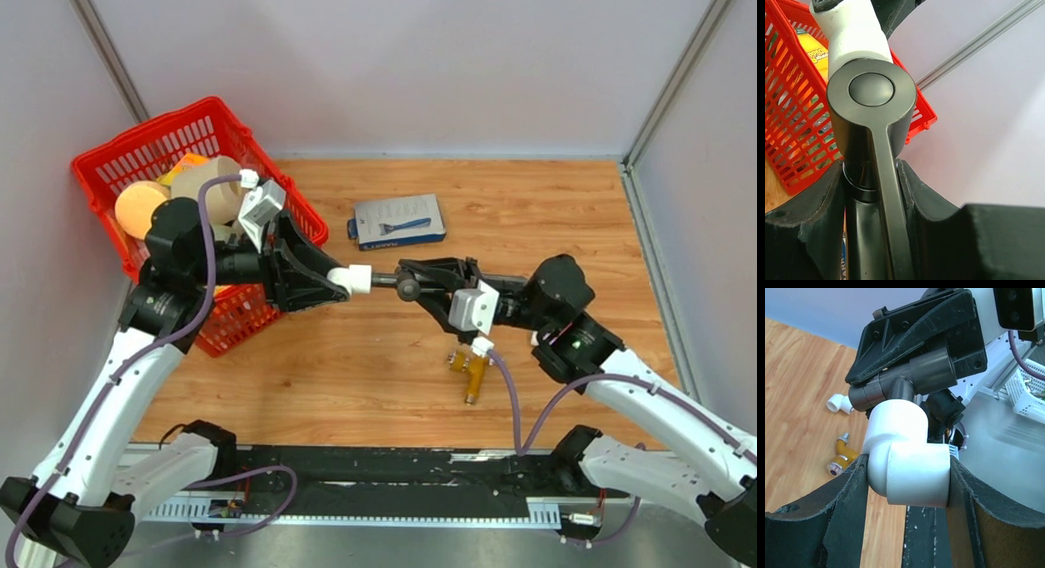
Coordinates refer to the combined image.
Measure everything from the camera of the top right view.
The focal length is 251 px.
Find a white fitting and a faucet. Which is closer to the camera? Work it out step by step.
White fitting: at (849, 33), depth ≈ 13.4 cm
Faucet: at (873, 128), depth ≈ 7.4 cm
Compare the depths: 7.4 < 13.4
Closer: faucet
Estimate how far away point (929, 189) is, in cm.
9.9
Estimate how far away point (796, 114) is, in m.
0.426
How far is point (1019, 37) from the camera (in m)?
0.741
